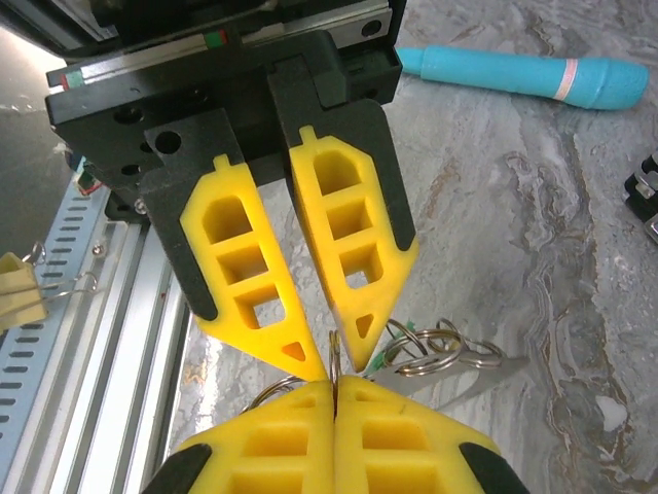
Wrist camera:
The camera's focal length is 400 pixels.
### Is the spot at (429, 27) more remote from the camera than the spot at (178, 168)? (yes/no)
yes

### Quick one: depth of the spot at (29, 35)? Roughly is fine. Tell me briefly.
Close to 9 centimeters.

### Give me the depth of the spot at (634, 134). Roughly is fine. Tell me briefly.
Its depth is about 38 centimeters.

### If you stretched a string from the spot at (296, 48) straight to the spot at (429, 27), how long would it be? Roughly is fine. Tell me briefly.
Looks like 44 centimeters.

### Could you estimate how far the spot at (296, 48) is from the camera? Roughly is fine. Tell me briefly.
10 centimeters or so.

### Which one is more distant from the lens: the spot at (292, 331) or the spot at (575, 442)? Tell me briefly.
That's the spot at (575, 442).

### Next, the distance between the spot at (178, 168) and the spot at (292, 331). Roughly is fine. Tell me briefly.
I'd say 5 centimeters.

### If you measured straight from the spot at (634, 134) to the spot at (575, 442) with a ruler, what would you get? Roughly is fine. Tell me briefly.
Best guess: 29 centimeters.

